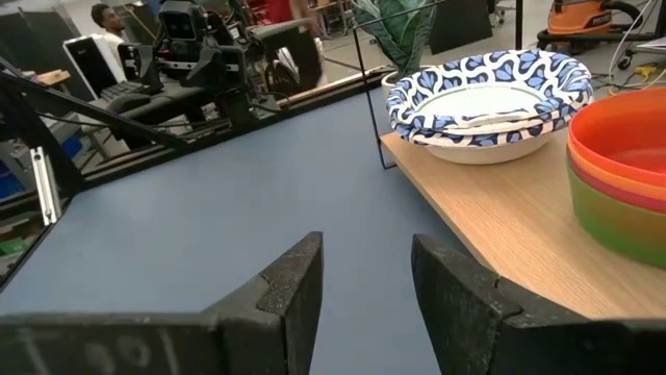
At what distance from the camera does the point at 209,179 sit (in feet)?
1.87

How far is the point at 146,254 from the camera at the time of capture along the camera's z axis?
41.7cm

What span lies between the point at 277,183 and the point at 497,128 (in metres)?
0.31

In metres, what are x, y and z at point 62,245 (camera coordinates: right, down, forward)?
(-0.415, 0.084, 0.512)

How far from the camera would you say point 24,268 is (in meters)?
0.48

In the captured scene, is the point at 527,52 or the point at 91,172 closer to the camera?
the point at 527,52

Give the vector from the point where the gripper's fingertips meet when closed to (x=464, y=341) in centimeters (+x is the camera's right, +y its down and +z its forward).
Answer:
(1.7, 1.3, -3.9)

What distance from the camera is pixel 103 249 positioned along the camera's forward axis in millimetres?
463

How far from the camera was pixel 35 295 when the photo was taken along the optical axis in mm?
403

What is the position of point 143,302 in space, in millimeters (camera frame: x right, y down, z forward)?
(-191, 112, 335)

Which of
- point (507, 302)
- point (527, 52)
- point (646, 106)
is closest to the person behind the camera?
point (507, 302)

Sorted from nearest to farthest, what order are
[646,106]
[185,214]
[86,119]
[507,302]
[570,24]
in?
[507,302], [646,106], [185,214], [86,119], [570,24]

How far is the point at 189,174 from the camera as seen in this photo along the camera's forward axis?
62.0 centimetres

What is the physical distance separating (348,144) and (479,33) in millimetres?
3408

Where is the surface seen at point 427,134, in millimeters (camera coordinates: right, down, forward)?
(79, -47, 290)

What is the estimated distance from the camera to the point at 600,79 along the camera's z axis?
1.87m

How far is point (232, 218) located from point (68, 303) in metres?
0.19

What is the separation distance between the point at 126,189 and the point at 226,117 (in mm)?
241

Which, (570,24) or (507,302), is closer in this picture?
(507,302)

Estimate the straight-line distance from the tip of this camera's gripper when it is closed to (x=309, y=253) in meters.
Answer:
0.03

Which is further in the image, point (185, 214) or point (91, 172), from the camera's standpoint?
point (91, 172)

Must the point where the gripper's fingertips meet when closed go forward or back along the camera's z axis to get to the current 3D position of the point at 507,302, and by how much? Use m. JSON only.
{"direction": "back", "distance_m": 0.047}

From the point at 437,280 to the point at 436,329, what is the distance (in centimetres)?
1.3

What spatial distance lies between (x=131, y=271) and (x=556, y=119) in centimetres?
45.1

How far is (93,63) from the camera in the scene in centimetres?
137.1

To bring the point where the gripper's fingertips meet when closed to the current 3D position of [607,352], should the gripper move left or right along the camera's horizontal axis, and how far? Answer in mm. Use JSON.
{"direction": "right", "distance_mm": 20}

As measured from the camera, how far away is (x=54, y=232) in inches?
22.31
